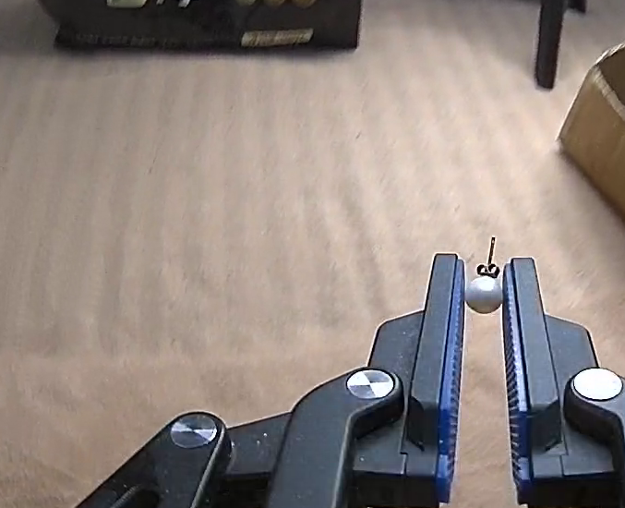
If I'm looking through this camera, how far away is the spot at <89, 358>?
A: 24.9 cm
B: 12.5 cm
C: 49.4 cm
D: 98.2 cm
A

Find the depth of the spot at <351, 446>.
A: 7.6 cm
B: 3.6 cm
A

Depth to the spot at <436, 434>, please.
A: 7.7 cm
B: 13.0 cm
A

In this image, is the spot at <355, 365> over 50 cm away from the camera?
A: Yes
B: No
B

